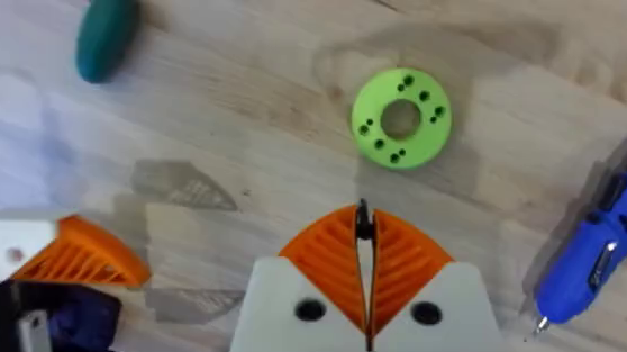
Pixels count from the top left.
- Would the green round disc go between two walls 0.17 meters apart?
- yes
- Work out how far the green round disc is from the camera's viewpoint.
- 0.360 meters
